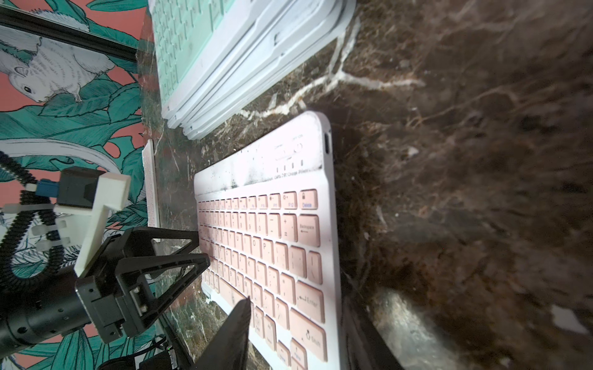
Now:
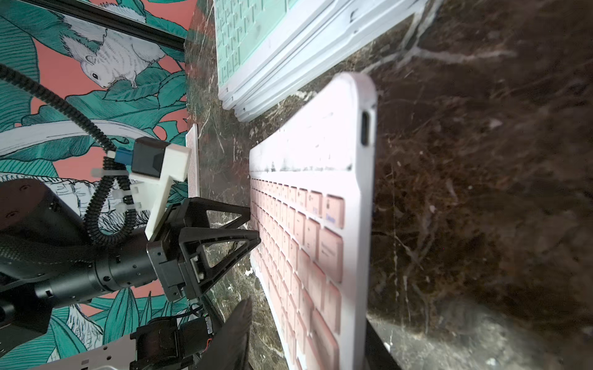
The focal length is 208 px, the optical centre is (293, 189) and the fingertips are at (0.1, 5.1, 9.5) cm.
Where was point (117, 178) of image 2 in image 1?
[39, 212]
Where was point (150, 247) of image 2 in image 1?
[80, 284]
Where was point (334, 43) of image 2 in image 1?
[265, 65]
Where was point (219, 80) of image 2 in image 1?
[161, 98]
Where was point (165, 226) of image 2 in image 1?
[100, 260]
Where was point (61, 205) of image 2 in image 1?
out of view
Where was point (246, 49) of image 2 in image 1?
[182, 67]
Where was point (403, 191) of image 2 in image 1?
[341, 217]
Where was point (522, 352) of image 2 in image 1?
out of view
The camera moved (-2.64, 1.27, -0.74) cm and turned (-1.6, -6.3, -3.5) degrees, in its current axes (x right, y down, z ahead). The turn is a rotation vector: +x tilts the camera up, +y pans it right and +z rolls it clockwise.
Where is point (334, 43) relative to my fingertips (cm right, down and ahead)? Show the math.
Match in image 1: (265, 65)
Lens distortion: small
Without the rotation = (265, 65) rotated by (1.6, 6.3, 3.5) degrees = (296, 57)
Disparity in x = 296 - 334 = -38 px
Pixels from centre = 296 - 293 = 3 px
Depth = (focal length * move right - pixels from centre * move ahead) / disparity = (208 * (-2.64) - 3 * (-0.74)) / (-38) = (-549.12 - (-2.22)) / (-38) = -546.9 / (-38) = 14.4 cm
Right of the camera ~ 2.8 cm
Down from the camera ~ -9.5 cm
From the fingertips = (right, down, depth) - fingertips = (2.8, -9.5, 14.4) - (0.1, 5.1, 9.5) = (2.7, -14.6, 4.9) cm
Would the fingertips close on that exact spot? no
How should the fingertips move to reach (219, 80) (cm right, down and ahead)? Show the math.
Match in image 1: (161, 98)
Lens distortion: small
Without the rotation = (161, 98) rotated by (1.6, 6.3, 3.5) degrees = (195, 90)
Disparity in x = 195 - 219 = -24 px
Pixels from centre = 195 - 293 = -98 px
Depth = (focal length * move right - pixels from centre * move ahead) / disparity = (208 * (-2.64) - (-98) * (-0.74)) / (-24) = (-549.12 - 72.52) / (-24) = -621.64 / (-24) = 25.9 cm
Right of the camera ~ -9.2 cm
Down from the camera ~ -12.7 cm
From the fingertips = (right, down, depth) - fingertips = (-9.2, -12.7, 25.9) - (0.1, 5.1, 9.5) = (-9.3, -17.8, 16.4) cm
Would the fingertips close on that exact spot? no
